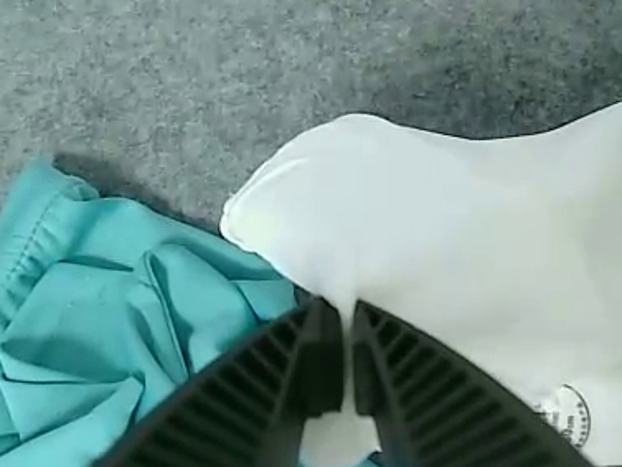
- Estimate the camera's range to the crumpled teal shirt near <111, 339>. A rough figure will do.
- The camera is 29 cm from the crumpled teal shirt near <111, 339>.
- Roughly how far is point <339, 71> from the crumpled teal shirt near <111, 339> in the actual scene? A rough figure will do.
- 14 cm or so.
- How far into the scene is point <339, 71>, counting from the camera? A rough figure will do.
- It's about 30 cm away.
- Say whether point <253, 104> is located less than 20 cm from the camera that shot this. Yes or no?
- no
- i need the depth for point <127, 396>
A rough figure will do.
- About 26 cm from the camera.
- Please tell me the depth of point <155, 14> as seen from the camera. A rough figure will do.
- Around 32 cm.
